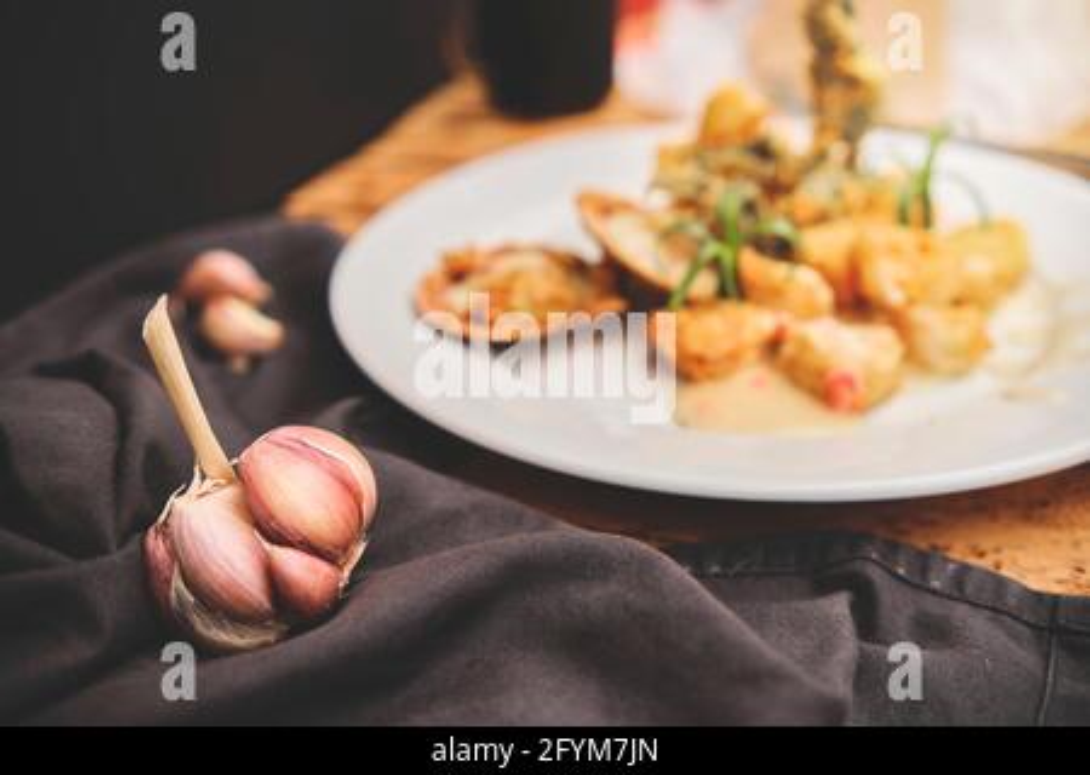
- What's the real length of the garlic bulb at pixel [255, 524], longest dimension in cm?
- Approximately 7.9 cm.
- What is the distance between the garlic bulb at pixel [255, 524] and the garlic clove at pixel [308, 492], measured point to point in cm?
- Approximately 1.4 cm.
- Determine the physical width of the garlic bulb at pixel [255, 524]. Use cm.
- Approximately 5.2 cm.
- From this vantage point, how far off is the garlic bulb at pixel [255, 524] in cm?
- Approximately 42.3 cm.
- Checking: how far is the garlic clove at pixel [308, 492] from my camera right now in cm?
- Approximately 42.5 cm.
